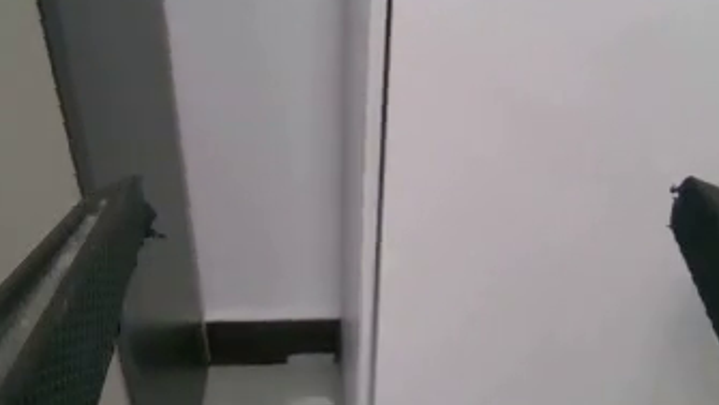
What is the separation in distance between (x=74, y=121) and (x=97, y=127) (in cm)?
3.8

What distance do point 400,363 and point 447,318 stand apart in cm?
5.6

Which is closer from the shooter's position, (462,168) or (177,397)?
(462,168)

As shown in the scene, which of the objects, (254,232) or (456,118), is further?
(254,232)

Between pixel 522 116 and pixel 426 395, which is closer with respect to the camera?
pixel 522 116

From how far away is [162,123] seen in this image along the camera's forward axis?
0.618 m

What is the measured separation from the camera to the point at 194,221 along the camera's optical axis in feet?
2.509

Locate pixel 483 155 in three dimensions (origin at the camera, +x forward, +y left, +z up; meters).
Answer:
(0.430, -0.076, 0.028)

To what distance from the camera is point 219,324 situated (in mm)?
841

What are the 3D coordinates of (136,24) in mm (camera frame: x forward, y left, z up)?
(536, 169, 135)

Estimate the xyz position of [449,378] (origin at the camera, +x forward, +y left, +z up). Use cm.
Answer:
(54.8, -7.0, -13.8)

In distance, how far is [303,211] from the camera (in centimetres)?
76.5

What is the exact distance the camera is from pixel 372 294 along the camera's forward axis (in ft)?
1.595

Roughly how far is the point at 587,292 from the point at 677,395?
0.168 metres

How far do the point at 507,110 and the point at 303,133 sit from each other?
0.329 m

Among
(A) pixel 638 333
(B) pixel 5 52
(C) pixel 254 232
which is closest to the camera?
(B) pixel 5 52

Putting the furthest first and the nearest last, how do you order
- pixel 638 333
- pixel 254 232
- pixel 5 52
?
1. pixel 254 232
2. pixel 638 333
3. pixel 5 52

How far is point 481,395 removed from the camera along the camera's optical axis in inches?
22.21

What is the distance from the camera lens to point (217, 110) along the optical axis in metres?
0.693

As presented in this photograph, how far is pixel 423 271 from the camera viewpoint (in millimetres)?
478

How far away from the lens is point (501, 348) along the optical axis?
0.533m

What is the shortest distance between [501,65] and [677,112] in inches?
4.62

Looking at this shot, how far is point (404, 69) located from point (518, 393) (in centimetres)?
30.6
